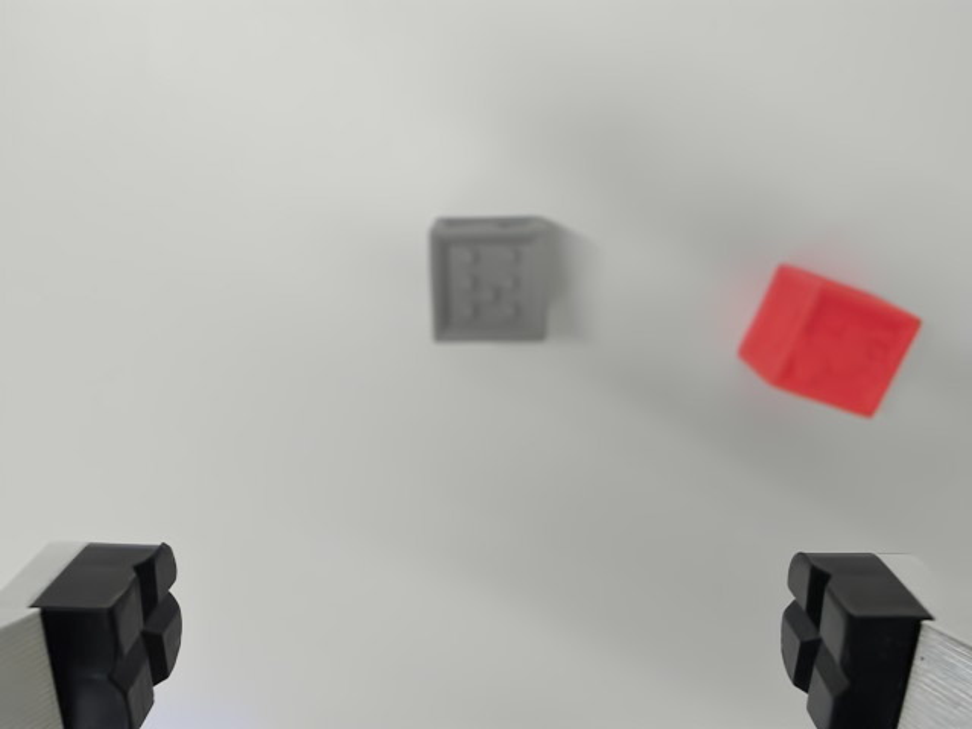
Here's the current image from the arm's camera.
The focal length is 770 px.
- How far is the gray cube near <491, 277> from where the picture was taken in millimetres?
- 361 millimeters
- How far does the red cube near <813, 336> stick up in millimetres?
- 52 millimeters
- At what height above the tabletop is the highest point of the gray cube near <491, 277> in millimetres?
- 53 millimeters
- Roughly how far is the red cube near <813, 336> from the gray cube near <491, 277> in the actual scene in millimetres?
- 156 millimeters
